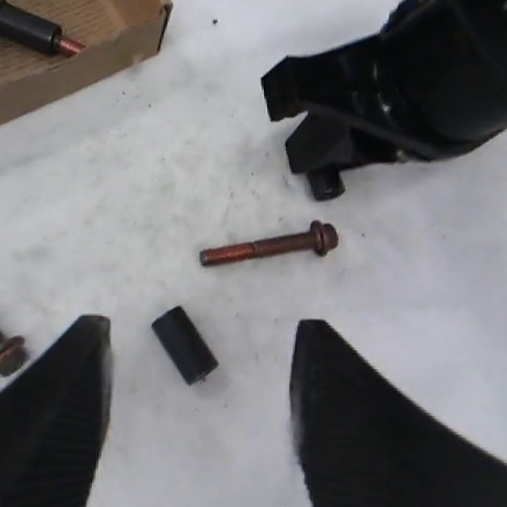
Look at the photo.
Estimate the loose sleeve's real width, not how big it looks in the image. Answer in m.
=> 0.017 m
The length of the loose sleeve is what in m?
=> 0.034 m
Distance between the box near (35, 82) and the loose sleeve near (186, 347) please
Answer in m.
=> 0.156 m
